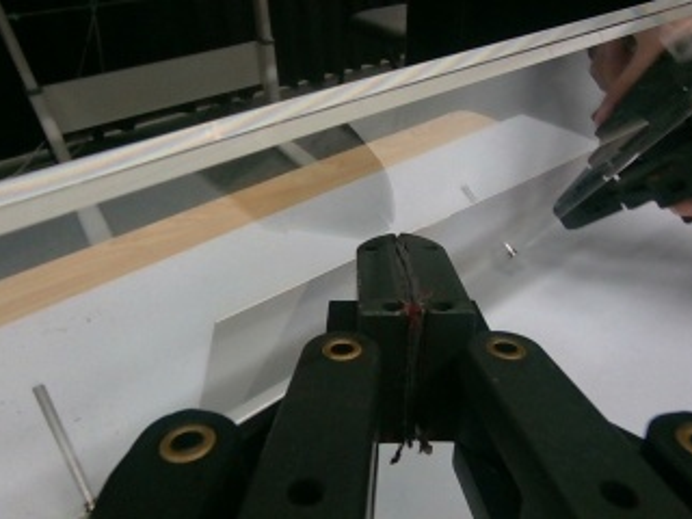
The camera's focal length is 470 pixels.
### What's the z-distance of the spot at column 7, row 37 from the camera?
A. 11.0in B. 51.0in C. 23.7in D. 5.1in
B.

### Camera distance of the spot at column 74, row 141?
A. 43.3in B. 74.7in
B.

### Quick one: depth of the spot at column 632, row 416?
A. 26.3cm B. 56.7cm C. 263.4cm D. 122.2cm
A.

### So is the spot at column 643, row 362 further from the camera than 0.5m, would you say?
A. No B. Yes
A.

